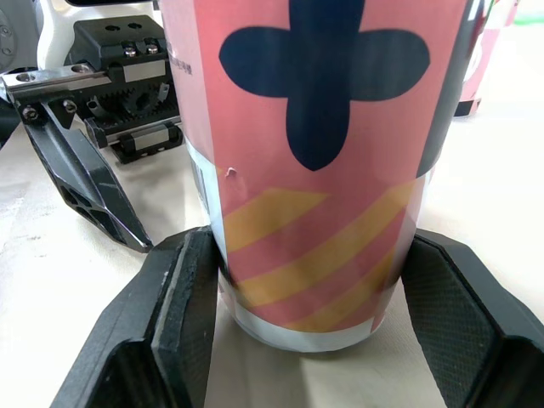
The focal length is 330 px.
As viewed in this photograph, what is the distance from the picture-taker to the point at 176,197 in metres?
0.157

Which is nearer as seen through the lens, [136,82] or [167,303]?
[167,303]

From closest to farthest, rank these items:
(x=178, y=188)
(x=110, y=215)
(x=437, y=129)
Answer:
(x=437, y=129) → (x=110, y=215) → (x=178, y=188)

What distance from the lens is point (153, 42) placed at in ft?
0.503

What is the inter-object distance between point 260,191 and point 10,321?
0.100 meters

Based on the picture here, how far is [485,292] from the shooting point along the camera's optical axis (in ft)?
0.205

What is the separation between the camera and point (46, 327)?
10.2 centimetres

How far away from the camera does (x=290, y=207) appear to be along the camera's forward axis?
0.063 metres

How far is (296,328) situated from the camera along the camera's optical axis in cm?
8.4

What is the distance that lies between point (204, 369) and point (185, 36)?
0.065 metres

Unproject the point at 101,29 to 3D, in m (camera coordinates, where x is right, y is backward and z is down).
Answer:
(-0.077, -0.145, -0.078)

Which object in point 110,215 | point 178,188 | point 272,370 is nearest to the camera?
point 272,370

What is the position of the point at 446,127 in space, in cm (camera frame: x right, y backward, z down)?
(3.3, -6.3, -1.5)

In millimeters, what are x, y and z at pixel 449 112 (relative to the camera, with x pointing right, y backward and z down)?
(32, -61, -17)

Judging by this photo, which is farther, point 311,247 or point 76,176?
point 76,176

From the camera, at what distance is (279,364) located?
90 millimetres

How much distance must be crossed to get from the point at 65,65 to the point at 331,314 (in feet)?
0.532

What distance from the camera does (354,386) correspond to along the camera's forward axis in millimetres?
86

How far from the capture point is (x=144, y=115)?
169 millimetres

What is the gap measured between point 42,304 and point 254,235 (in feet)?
0.289

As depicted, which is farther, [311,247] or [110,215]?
[110,215]
